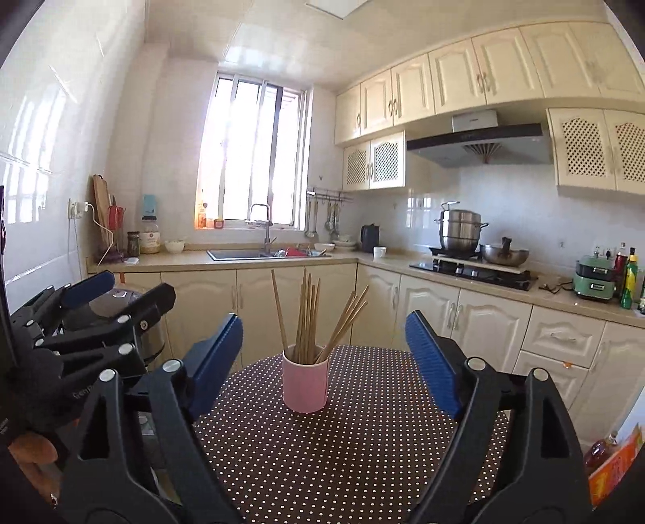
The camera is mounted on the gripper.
Operator: Estimate depth: the spot at [382, 338].
Robot: I'd estimate 1.63 m.
Operator: Give me the depth of the spot at [336, 458].
Robot: 0.29 m from the camera.
Operator: Which one is farther, camera-wise: the spot at [490, 290] or the spot at [436, 78]?
Robot: the spot at [436, 78]
Operator: distance from the spot at [336, 458] to the spot at [469, 104]?
Robot: They're about 1.81 m apart.
Operator: How far back from the lens is the spot at [469, 104]?
Robot: 1.16 m or so.
Operator: Work out how far the spot at [187, 324] is from the camera's viewpoint.
Robot: 1.22 m from the camera.
